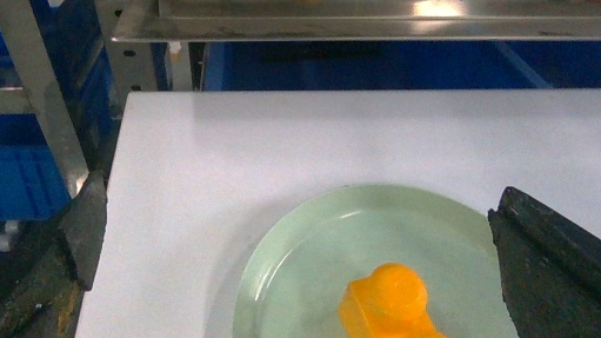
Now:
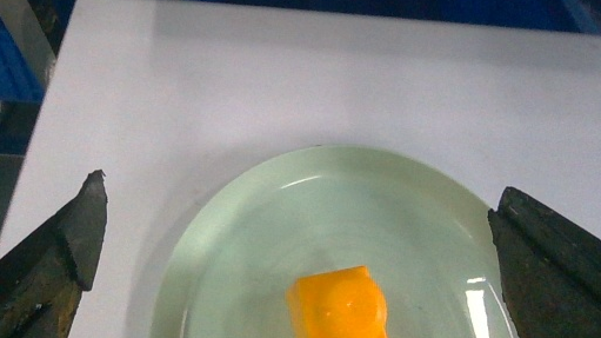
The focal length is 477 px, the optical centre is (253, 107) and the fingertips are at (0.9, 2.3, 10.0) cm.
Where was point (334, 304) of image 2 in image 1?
[384, 286]
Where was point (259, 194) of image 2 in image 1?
[303, 232]
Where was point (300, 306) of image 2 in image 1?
[354, 304]
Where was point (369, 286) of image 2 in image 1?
[410, 271]
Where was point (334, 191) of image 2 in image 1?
[365, 224]
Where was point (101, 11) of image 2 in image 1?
[149, 104]
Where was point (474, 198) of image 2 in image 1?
[483, 219]
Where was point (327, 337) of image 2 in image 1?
[381, 317]
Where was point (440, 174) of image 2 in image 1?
[451, 202]
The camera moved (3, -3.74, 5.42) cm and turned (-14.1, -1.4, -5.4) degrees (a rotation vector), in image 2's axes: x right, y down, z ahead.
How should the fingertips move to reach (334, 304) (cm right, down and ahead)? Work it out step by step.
Match in image 1: (384, 286)
Lens distortion: small
Without the rotation = (384, 286) rotated by (14.1, 1.4, 5.4) degrees = (377, 173)
Shift in y = 173 - 304 = -131 px
Pixels from centre = 173 - 107 = 66 px
Depth = (focal length * move down - pixels from centre * move ahead) / shift = (477 * (-3.74) - 66 * 5.42) / (-131) = (-1783.98 - 357.72) / (-131) = -2141.7 / (-131) = 16.3 cm
Right of the camera = (x - centre x) * depth / focal length = (334 - 253) * 16.3 / 477 = 2.8 cm
Down from the camera = (y - centre y) * depth / focal length = (304 - 107) * 16.3 / 477 = 6.7 cm
Offset = (right, down, depth) - fingertips = (2.8, 6.7, 16.3) - (0.9, 2.3, 10.0) = (1.9, 4.4, 6.3) cm
Between the fingers? no
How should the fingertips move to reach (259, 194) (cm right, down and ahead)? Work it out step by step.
Match in image 1: (303, 232)
Lens distortion: small
Without the rotation = (303, 232) rotated by (14.1, 1.4, 5.4) degrees = (307, 117)
Shift in y = 117 - 194 = -77 px
Pixels from centre = 117 - 107 = 10 px
Depth = (focal length * move down - pixels from centre * move ahead) / shift = (477 * (-3.74) - 10 * 5.42) / (-77) = (-1783.98 - 54.2) / (-77) = -1838.18 / (-77) = 23.9 cm
Right of the camera = (x - centre x) * depth / focal length = (259 - 253) * 23.9 / 477 = 0.3 cm
Down from the camera = (y - centre y) * depth / focal length = (194 - 107) * 23.9 / 477 = 4.4 cm
Offset = (right, down, depth) - fingertips = (0.3, 4.4, 23.9) - (0.9, 2.3, 10.0) = (-0.6, 2.1, 13.9) cm
Between the fingers? no
